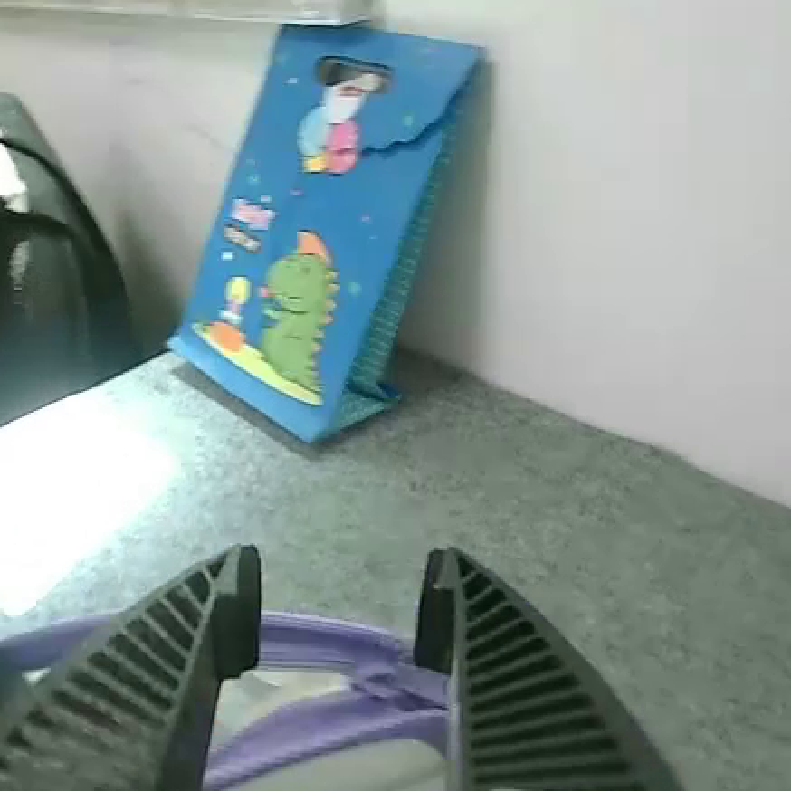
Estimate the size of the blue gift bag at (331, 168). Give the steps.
Actual span ~ 27.1 cm
Endpoints: (271, 416), (366, 28)
Span in the image = sqrt((366 - 271)**2 + (416 - 28)**2) = 399 px
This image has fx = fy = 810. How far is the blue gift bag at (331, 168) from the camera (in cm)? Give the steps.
Depth = focal length * actual span / span in the image = 810 * 27.1 / 399 = 55.0 cm
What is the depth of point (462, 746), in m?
0.09
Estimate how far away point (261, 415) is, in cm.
58.6
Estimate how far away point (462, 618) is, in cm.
10.8
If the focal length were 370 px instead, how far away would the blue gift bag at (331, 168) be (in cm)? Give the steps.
Depth = focal length * actual span / span in the image = 370 * 27.1 / 399 = 25.1 cm
